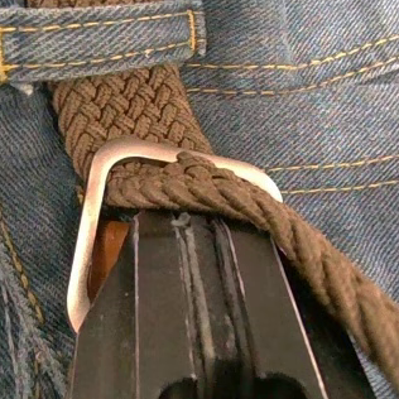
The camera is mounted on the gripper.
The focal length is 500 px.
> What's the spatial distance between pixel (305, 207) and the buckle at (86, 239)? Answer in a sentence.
They're about 4.7 cm apart.
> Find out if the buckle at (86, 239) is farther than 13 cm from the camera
Nope
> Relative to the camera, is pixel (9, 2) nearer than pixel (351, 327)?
Nope
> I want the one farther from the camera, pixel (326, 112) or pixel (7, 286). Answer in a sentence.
Pixel (326, 112) sits farther back.
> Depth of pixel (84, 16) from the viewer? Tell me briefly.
9.3 cm, roughly.
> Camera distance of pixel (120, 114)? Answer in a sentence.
That's 9.6 cm.
